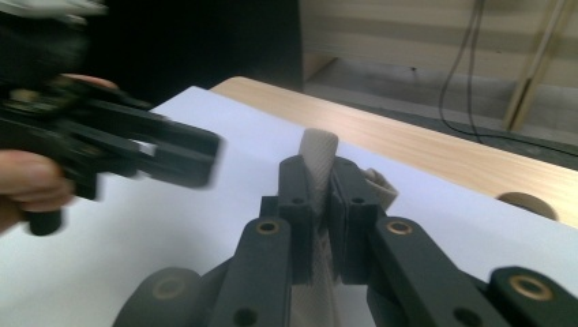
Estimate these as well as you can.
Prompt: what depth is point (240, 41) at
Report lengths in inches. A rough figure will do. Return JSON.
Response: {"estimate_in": 43}

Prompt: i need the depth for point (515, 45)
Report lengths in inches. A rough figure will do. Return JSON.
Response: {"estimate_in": 44}

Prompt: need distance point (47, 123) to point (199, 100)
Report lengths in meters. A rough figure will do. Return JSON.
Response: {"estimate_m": 0.38}

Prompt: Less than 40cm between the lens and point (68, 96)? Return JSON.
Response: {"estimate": true}

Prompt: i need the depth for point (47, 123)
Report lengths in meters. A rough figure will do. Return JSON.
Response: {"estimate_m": 0.17}

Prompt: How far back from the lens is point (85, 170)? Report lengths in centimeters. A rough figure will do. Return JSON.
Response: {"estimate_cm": 17}

